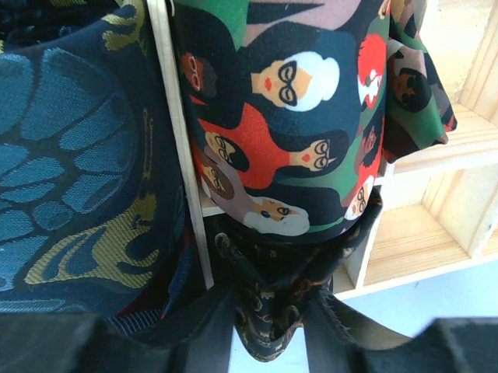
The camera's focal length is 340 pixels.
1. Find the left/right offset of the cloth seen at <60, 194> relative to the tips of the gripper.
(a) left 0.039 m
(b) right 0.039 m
a
